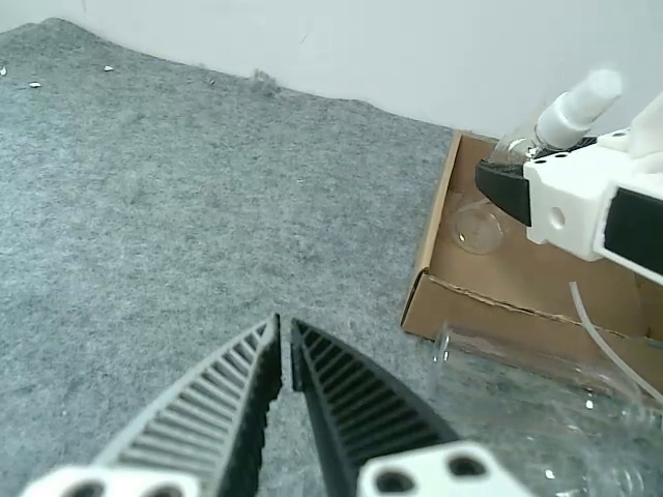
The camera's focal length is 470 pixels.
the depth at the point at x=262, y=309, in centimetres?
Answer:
30.2
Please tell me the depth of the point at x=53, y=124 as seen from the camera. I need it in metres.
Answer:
0.439
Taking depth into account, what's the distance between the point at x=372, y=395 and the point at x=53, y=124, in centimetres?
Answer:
45.9
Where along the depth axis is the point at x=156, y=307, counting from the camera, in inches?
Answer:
11.7
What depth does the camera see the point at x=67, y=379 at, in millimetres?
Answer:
258
